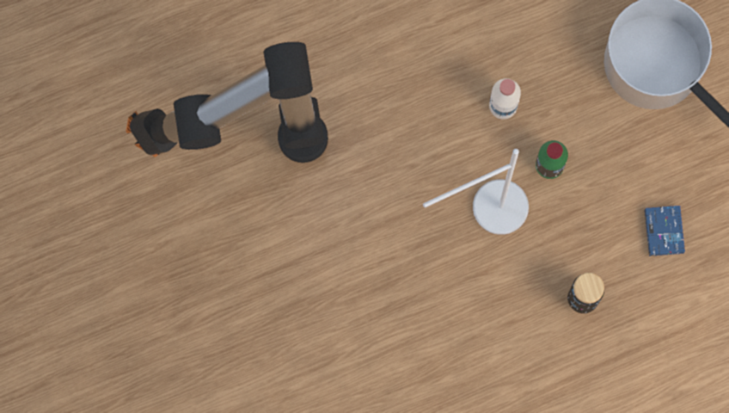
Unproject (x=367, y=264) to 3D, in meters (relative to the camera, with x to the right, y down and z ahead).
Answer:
(0.006, 0.113, 4.281)

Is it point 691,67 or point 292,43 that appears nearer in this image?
point 292,43

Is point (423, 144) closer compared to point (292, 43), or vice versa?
point (292, 43)

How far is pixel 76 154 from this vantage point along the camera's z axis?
4329mm

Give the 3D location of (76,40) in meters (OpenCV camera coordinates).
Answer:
(-0.574, -0.330, 4.377)

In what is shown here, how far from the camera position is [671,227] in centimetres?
427.1

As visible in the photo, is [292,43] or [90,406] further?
[90,406]

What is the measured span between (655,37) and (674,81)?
9.7 cm

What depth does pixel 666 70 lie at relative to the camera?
4.36 m

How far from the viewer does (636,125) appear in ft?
14.23

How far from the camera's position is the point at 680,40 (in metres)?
4.37

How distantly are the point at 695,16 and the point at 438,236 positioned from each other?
2.163ft

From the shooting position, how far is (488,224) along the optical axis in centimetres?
428.2

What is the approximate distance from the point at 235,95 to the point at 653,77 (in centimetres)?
94.4

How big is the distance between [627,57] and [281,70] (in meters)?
0.88

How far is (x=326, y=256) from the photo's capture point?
14.056ft

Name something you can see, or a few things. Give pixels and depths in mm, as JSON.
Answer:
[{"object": "bottle", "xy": [505, 98], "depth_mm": 4224}, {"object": "box", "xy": [664, 231], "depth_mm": 4270}]

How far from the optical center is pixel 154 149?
4031 millimetres
